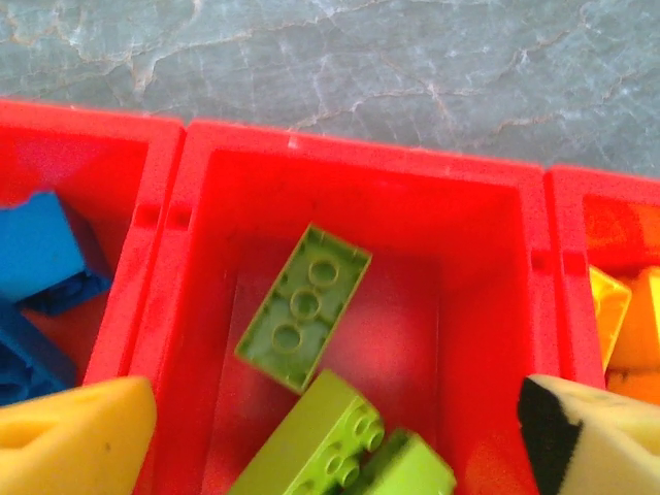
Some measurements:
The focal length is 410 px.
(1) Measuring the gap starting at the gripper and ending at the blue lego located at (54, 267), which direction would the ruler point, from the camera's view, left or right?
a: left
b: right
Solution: a
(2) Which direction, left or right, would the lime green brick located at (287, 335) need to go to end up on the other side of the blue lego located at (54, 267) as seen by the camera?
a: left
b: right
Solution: a
